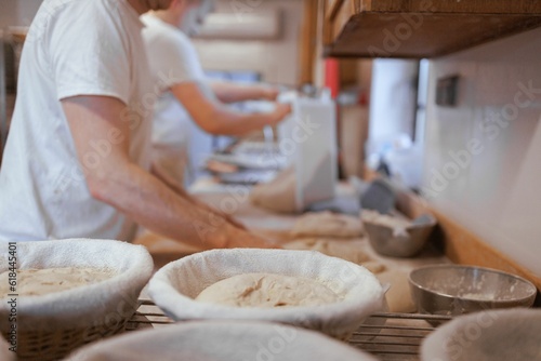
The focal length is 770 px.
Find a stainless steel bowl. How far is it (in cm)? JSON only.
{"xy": [467, 290], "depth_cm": 112.0}
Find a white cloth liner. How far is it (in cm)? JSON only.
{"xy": [278, 262], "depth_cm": 89.5}
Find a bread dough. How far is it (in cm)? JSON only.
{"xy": [267, 291], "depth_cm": 84.2}
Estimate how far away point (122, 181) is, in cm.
109.1
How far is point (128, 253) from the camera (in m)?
0.88
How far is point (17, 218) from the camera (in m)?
1.17
